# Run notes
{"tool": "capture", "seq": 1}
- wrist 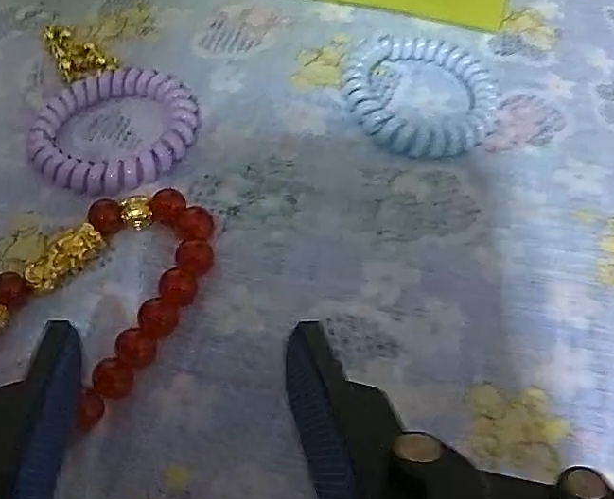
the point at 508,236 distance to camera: 6.1 inches.
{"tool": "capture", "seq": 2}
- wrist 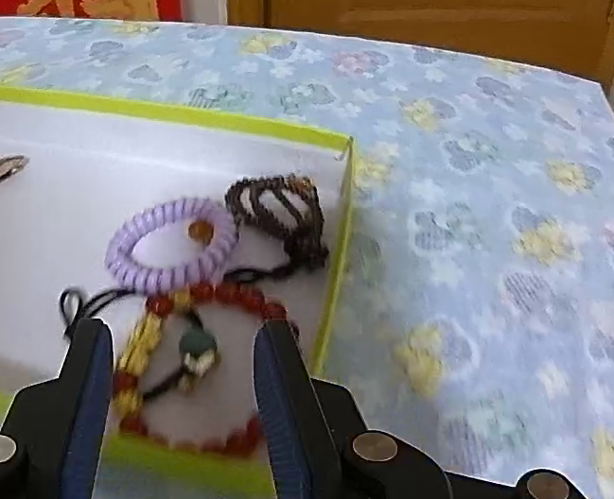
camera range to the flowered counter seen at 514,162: 11.6 inches.
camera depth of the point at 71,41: 13.9 inches.
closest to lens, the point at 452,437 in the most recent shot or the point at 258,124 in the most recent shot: The point at 452,437 in the most recent shot.
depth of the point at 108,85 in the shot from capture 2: 12.5 inches.
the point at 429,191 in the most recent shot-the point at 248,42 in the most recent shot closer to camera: The point at 429,191 in the most recent shot.
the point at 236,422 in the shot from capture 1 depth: 5.0 inches.
